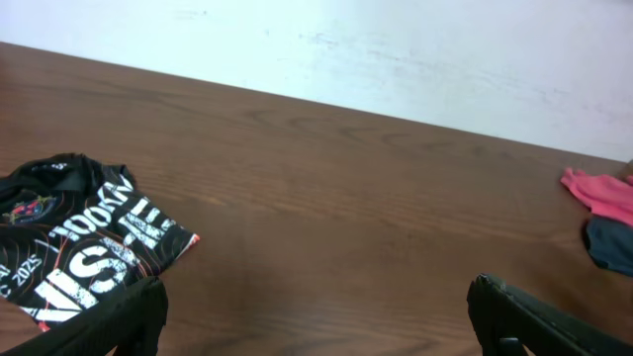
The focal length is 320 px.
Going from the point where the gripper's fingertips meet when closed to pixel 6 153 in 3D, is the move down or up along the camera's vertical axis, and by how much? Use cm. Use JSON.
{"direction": "up", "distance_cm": 6.9}

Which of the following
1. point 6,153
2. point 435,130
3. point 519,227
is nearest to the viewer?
point 6,153

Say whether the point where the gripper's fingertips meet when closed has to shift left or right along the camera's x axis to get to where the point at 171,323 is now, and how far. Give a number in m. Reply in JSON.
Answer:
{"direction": "left", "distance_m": 0.159}

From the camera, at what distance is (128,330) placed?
7.7 cm

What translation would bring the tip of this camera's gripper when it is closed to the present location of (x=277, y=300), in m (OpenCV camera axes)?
(-0.050, 0.115, 0.296)

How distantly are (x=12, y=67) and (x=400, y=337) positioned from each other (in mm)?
805

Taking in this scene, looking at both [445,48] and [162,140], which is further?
[445,48]

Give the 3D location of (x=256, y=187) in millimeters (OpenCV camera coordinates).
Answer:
(-100, 14, 518)

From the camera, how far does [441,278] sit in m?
0.474

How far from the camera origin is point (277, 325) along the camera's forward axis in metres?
0.370

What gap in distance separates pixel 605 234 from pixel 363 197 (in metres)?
0.477

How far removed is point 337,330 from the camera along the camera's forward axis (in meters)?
0.382

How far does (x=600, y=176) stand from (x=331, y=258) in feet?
2.433

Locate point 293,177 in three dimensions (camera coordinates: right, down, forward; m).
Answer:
(-0.044, -0.002, 0.553)

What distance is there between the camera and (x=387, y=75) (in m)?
0.711

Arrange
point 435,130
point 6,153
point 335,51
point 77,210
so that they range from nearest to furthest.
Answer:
1. point 77,210
2. point 6,153
3. point 335,51
4. point 435,130

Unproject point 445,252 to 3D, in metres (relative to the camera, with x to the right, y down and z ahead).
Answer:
(0.203, 0.119, 0.513)

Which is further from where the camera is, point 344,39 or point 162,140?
point 344,39

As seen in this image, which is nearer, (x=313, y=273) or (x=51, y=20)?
(x=313, y=273)

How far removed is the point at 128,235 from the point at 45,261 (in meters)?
0.076

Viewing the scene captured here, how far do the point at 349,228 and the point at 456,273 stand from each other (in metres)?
0.175

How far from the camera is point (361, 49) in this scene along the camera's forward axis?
0.669 meters

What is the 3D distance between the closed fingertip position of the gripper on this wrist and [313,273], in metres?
0.348

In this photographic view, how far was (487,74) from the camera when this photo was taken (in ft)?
2.353

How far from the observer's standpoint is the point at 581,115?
2.643 ft

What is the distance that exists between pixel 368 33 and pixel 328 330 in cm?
55.1

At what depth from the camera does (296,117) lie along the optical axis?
69.0 centimetres
